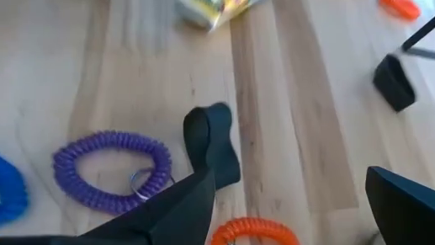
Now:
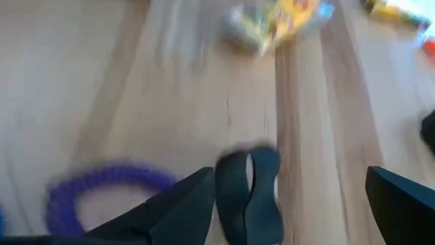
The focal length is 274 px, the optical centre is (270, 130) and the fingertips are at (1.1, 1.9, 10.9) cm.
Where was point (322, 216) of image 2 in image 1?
[280, 159]
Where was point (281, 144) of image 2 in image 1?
[240, 104]
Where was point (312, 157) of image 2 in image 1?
[269, 113]
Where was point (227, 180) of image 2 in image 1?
[193, 135]
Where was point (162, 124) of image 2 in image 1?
[136, 99]
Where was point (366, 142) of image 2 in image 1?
[320, 97]
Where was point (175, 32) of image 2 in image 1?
[137, 20]
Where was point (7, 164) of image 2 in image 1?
[19, 143]
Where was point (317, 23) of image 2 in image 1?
out of view
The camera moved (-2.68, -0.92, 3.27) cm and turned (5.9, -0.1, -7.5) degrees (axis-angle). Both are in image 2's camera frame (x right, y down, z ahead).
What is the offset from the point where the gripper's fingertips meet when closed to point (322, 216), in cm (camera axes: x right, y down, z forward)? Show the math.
In image 1: (280, 159)
Lens distortion: small
With the camera's turn undone = (280, 159) rotated by (-5.9, 0.1, 7.5) degrees = (275, 189)
Disparity in x = 275 − 322 = -47 px
Pixels from centre = 275 − 270 = 5 px
Depth = (focal length × move right − pixels from centre × move ahead) / disparity = (274 × (-2.68) − 5 × 3.27) / (-47) = (-734.32 − 16.35) / (-47) = -750.67 / (-47) = 16.0 cm
Right of the camera = (x − centre x) × depth / focal length = (322 − 270) × 16.0 / 274 = 3.0 cm
Down from the camera = (y − centre y) × depth / focal length = (216 − 130) × 16.0 / 274 = 5.0 cm
From the fingertips = (right, down, depth) − fingertips = (3.0, 5.0, 16.0) − (1.1, 1.9, 10.9) = (1.9, 3.1, 5.1) cm
If I closed now, would that point be between the fingertips? no
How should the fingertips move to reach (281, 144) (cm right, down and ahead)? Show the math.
In image 1: (240, 104)
Lens distortion: small
With the camera's turn undone = (240, 104) rotated by (-5.9, 0.1, 7.5) degrees = (242, 129)
Disparity in x = 242 − 281 = -39 px
Pixels from centre = 242 − 270 = -28 px
Depth = (focal length × move right − pixels from centre × move ahead) / disparity = (274 × (-2.68) − (-28) × 3.27) / (-39) = (-734.32 − (-91.56)) / (-39) = -642.76 / (-39) = 16.5 cm
Right of the camera = (x − centre x) × depth / focal length = (281 − 270) × 16.5 / 274 = 0.7 cm
Down from the camera = (y − centre y) × depth / focal length = (144 − 130) × 16.5 / 274 = 0.8 cm
From the fingertips = (right, down, depth) − fingertips = (0.7, 0.8, 16.5) − (1.1, 1.9, 10.9) = (-0.4, -1.1, 5.6) cm
If I closed now, would that point be between the fingertips? no
